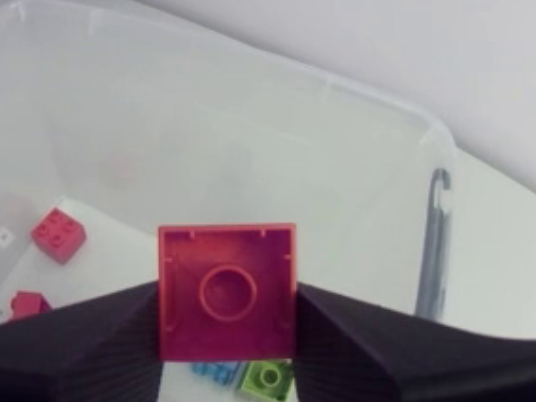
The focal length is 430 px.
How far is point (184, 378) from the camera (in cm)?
27.4
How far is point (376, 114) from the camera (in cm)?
20.9
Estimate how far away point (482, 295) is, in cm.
33.3
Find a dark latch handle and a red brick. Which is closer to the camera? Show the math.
Dark latch handle: at (435, 246), depth ≈ 16.9 cm
Red brick: at (225, 285), depth ≈ 9.8 cm
Depths: 9.8 < 16.9
Closer: red brick
